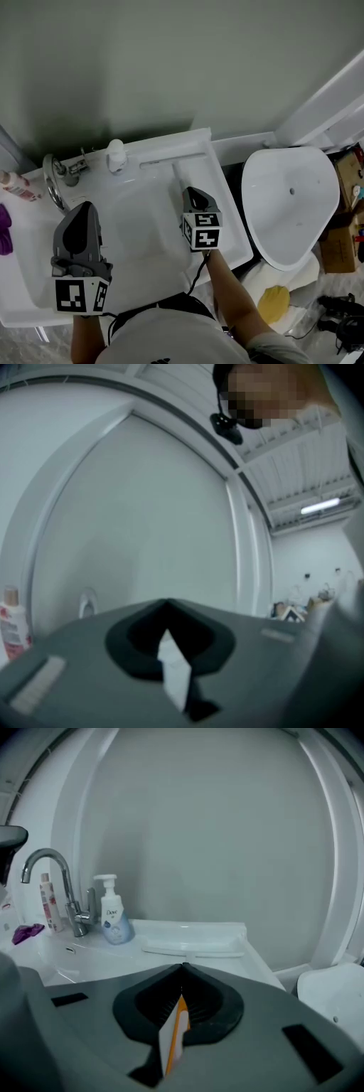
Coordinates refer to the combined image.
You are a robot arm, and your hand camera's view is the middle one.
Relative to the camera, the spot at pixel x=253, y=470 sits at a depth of 158.3 centimetres.
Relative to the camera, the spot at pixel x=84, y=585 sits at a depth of 26.1 centimetres.
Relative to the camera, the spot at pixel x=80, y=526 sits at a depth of 28.1 centimetres.
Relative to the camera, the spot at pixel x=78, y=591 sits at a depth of 24.3 centimetres.
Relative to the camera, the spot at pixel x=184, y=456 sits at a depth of 87.5 centimetres.
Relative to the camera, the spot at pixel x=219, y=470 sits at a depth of 136.2 centimetres.
